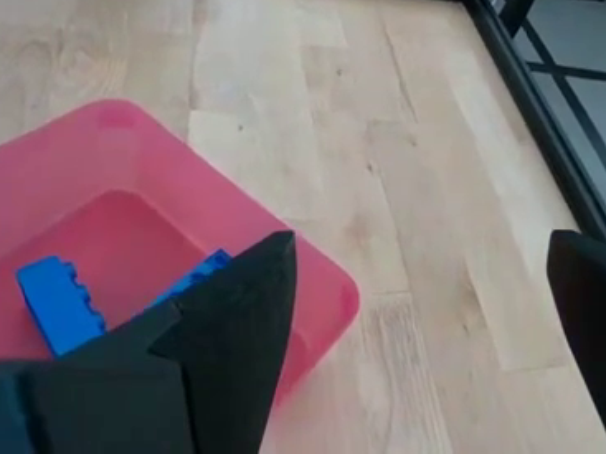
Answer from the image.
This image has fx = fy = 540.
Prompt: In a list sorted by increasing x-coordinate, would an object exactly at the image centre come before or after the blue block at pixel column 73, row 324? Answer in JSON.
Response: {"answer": "after"}

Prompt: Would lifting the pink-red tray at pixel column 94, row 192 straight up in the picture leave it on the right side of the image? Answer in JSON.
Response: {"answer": "no"}

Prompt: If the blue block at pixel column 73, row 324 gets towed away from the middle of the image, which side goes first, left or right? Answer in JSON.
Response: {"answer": "left"}

